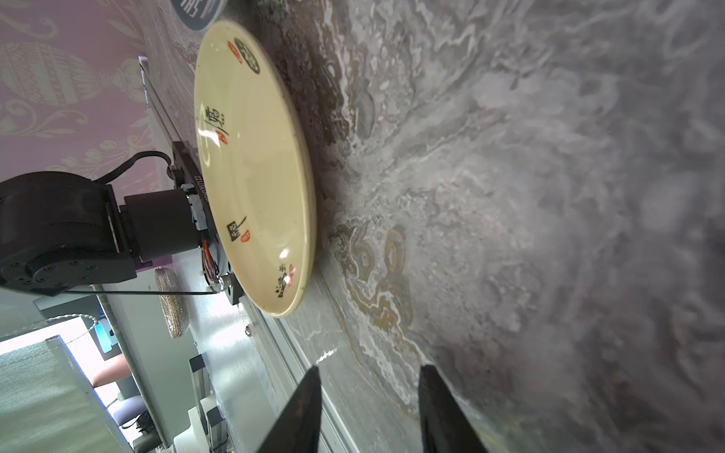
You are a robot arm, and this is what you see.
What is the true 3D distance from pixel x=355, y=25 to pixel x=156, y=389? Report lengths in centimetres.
144 centimetres
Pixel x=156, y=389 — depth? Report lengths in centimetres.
111 centimetres
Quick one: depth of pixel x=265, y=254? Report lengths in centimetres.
20 centimetres
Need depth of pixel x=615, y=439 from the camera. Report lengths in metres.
0.06 metres
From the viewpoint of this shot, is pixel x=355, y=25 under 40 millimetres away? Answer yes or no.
no
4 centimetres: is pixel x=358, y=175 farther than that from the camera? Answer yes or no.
yes
